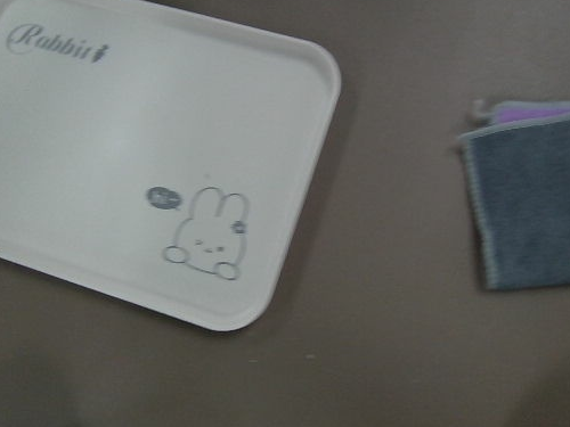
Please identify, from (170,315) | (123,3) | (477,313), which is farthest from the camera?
(123,3)

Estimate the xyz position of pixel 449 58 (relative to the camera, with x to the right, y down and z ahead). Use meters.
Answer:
(0.122, -0.115, 0.393)

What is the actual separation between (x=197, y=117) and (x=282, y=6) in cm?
10.9

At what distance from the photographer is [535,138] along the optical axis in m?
0.367

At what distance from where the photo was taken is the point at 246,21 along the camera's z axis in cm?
41.6

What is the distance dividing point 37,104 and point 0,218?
9.6 centimetres

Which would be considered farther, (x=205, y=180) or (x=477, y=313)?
(x=205, y=180)

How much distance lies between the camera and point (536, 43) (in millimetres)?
387

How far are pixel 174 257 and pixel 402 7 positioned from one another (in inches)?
10.08

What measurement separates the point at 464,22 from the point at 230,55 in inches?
6.99

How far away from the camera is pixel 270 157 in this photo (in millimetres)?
397

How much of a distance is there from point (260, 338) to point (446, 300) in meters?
0.135

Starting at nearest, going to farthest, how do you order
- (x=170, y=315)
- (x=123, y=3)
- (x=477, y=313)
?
(x=477, y=313) < (x=170, y=315) < (x=123, y=3)

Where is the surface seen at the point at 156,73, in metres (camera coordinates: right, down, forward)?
(-0.101, -0.110, 0.418)

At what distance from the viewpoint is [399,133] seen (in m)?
0.389

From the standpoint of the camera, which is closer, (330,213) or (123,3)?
(330,213)

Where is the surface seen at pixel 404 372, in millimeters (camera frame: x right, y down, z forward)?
(83, 111, 365)

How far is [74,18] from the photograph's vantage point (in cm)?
43.3

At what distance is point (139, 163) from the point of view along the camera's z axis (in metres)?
0.409

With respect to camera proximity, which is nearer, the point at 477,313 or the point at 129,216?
the point at 477,313

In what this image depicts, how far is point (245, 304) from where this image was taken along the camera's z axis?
38.3 centimetres

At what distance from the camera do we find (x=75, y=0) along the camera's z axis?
1.426 ft
